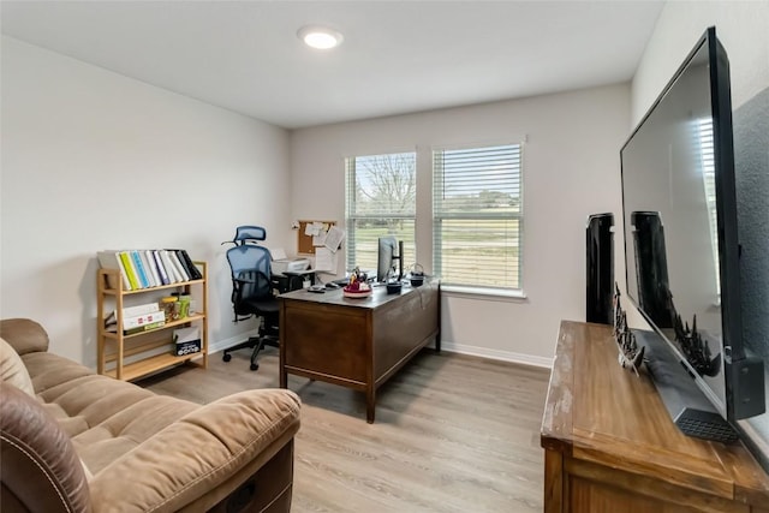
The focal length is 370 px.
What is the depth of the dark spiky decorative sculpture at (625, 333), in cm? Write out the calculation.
Opposite edges: (617, 282), (635, 373)
Actual size ≈ 34.8 cm
Size in the image = sqrt((635 - 617)^2 + (373 - 282)^2) = 93 px
Distance from the camera = focal length * actual size / size in the image = 370 * 34.8 / 93 = 138.5 cm
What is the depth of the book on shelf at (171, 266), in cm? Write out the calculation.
Opposite edges: (162, 249), (177, 282)
Actual size ≈ 29.0 cm
Size in the image = sqrt((177 - 162)^2 + (282 - 249)^2) = 36 px
Distance from the camera = focal length * actual size / size in the image = 370 * 29.0 / 36 = 298.1 cm
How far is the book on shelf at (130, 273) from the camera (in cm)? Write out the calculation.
Opposite edges: (125, 251), (135, 290)
Actual size ≈ 29.9 cm
Size in the image = sqrt((135 - 125)^2 + (290 - 251)^2) = 40 px
Distance from the camera = focal length * actual size / size in the image = 370 * 29.9 / 40 = 276.6 cm
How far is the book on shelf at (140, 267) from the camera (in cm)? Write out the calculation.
Opposite edges: (133, 250), (146, 287)
Actual size ≈ 29.7 cm
Size in the image = sqrt((146 - 133)^2 + (287 - 250)^2) = 39 px
Distance from the camera = focal length * actual size / size in the image = 370 * 29.7 / 39 = 281.8 cm
